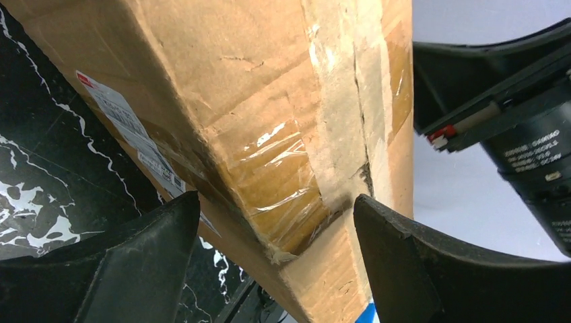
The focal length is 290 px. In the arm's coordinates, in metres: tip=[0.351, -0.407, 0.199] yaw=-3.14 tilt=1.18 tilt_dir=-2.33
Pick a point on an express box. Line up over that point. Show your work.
Express box: at (269, 101)
Where the gripper would land: (158, 180)
Gap right in the picture ≈ -0.037 m (measured parallel to the ground, though from here the point appears right of the landing spot)
Gap up in the picture ≈ 0.046 m
Picture right, in the arm's axes = (cos(yaw), sin(yaw)) = (cos(-3.14), sin(-3.14)) = (-1.000, -0.002)
Picture up, in the arm's axes = (-sin(yaw), cos(yaw)) = (0.002, -1.000)
Move = gap right × picture right + gap up × picture up = -0.037 × (-1.000, -0.002) + 0.046 × (0.002, -1.000) = (0.037, -0.046) m
Goal = tip + move = (0.351, -0.407) + (0.037, -0.046) = (0.388, -0.453) m
Length of the move = √(0.037² + (-0.046)²) = 0.059 m
Lined up already (within 0.02 m)? 0.059 ≥ 0.02, so no
